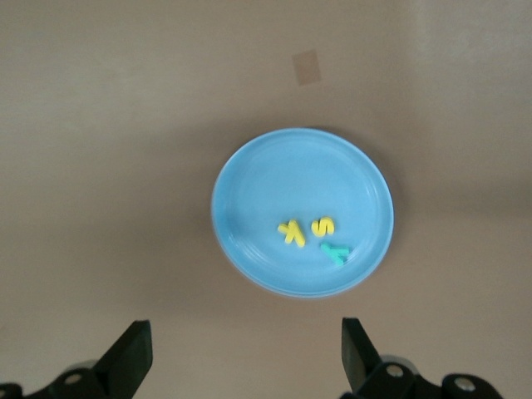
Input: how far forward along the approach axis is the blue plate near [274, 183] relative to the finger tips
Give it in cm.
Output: Approx. 20.1cm.
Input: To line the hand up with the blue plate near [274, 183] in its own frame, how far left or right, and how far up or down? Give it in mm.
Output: 17mm right, then 67mm up.
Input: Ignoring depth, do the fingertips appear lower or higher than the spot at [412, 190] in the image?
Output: Lower.
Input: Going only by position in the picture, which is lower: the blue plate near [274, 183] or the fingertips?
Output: The fingertips.
